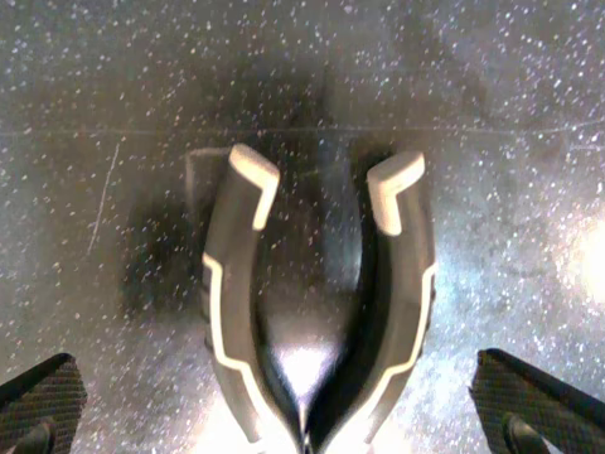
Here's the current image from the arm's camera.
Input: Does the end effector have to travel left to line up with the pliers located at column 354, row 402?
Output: no
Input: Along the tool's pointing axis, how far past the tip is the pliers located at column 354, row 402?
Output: 0.6cm
